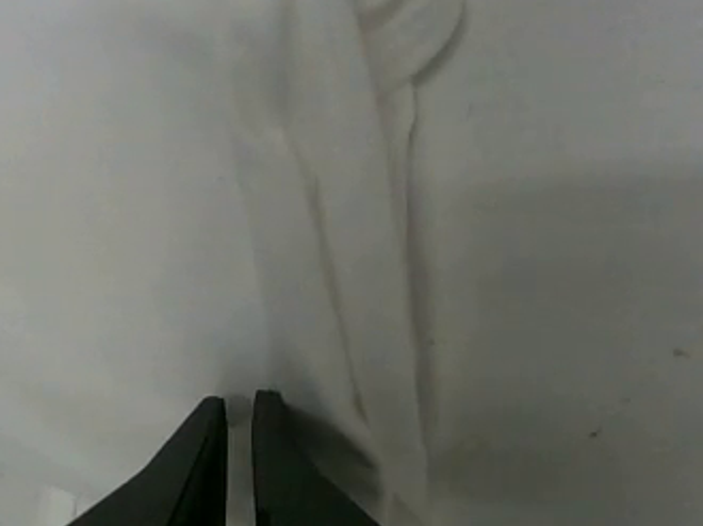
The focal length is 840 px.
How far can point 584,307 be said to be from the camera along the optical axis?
12.1cm

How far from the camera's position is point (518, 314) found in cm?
12.6

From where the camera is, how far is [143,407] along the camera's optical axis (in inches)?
6.48

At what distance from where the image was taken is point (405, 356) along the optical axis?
13.4 centimetres

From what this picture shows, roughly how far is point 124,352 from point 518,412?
0.260ft

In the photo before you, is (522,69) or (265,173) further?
(265,173)

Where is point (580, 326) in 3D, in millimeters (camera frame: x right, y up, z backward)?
(32, -9, -122)

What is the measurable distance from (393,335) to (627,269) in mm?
37

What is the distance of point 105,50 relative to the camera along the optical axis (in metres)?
0.153

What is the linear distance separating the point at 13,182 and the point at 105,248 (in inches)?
1.11

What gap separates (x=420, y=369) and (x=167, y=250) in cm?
5.3

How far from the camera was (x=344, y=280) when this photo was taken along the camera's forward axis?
137 mm

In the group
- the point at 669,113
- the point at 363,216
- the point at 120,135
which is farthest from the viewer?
the point at 120,135

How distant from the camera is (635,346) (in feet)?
0.390

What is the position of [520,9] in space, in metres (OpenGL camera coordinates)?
(0.023, 0.035, -0.120)

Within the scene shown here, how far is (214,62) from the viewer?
0.142 m

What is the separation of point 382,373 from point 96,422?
0.070 m

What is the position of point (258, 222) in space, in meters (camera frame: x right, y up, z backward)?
(-0.016, 0.007, -0.143)

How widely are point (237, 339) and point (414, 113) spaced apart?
5.2 centimetres

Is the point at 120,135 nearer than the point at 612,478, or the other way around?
the point at 612,478

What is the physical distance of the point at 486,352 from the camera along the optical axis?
13.0cm

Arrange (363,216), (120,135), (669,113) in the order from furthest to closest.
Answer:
(120,135), (363,216), (669,113)

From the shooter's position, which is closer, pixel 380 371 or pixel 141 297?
pixel 380 371
